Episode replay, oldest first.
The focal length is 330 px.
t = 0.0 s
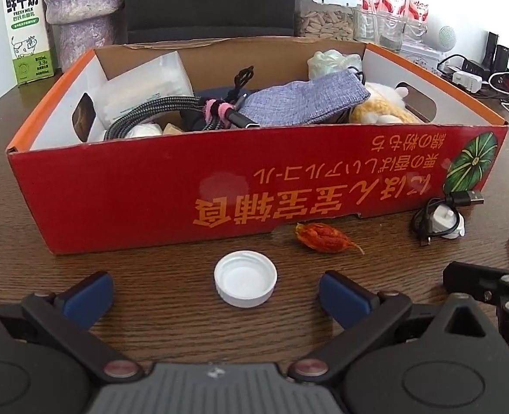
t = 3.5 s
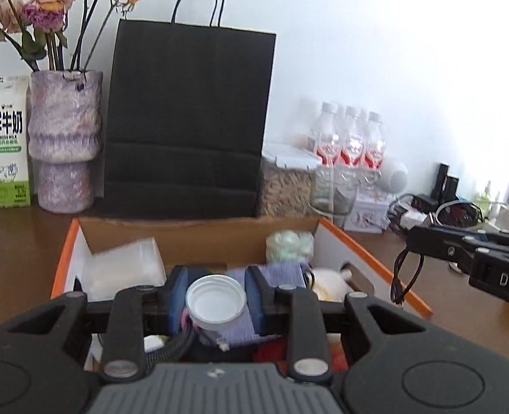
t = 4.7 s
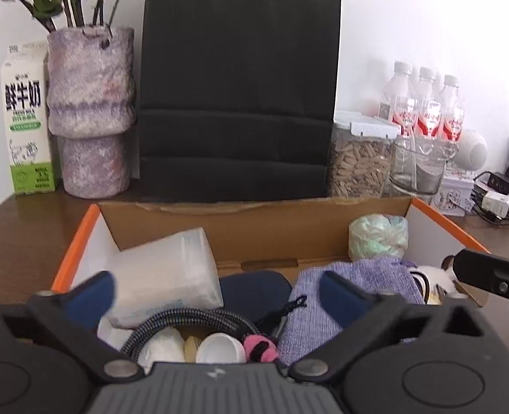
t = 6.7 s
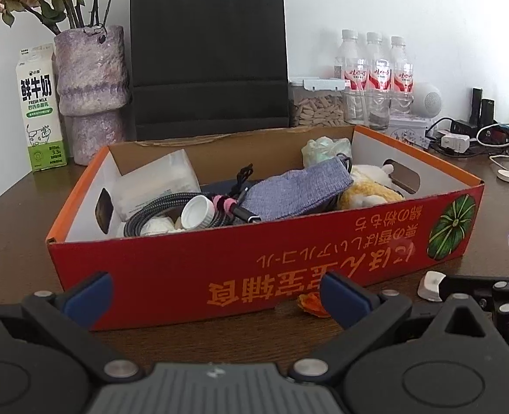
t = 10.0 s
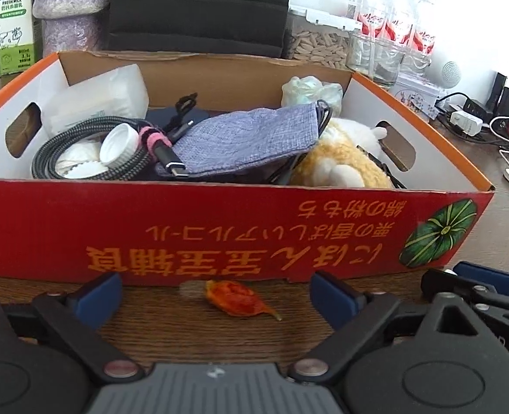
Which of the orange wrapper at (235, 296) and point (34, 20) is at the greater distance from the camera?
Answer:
point (34, 20)
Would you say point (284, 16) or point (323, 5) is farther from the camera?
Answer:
point (323, 5)
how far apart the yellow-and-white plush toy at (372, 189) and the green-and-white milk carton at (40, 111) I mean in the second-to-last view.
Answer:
54.4 cm
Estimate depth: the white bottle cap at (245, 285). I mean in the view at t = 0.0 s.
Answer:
15.3 cm
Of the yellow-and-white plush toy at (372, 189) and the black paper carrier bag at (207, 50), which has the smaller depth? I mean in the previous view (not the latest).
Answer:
the yellow-and-white plush toy
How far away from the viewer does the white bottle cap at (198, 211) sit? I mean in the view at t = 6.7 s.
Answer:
26.1 cm
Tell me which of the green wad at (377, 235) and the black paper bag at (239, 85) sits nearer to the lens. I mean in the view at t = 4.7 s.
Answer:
the green wad
